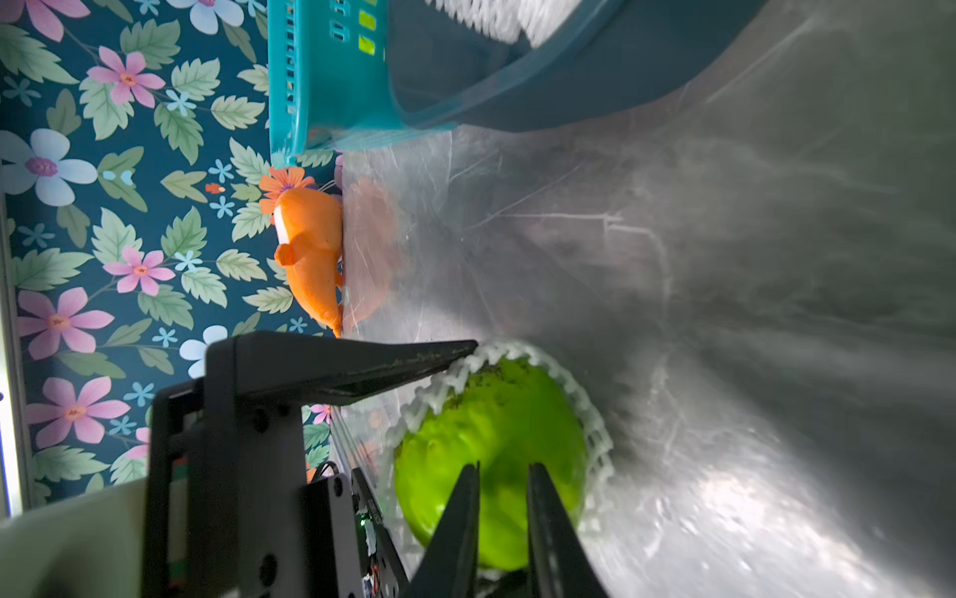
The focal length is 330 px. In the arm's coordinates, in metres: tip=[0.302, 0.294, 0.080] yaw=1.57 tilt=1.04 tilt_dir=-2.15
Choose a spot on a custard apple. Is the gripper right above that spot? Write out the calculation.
Custard apple: at (496, 429)
Where the gripper would land: (640, 429)
Error right in the picture ≈ -0.016 m
Error up in the picture ≈ 0.007 m
Picture right, in the arm's axes = (cos(yaw), sin(yaw)) = (cos(1.57), sin(1.57)) = (0.001, 1.000)
Picture up, in the arm's axes = (-sin(yaw), cos(yaw)) = (-1.000, 0.001)
Move = error right · picture right + error up · picture up = -0.016 · (0.001, 1.000) + 0.007 · (-1.000, 0.001) = (-0.007, -0.016) m
Goal = tip + move = (0.302, 0.294) + (-0.007, -0.016) = (0.295, 0.278) m
Distance to move = √((-0.007)² + (-0.016)²) = 0.017 m
Lined up (within 0.02 m)? 0.017 < 0.02, so yes
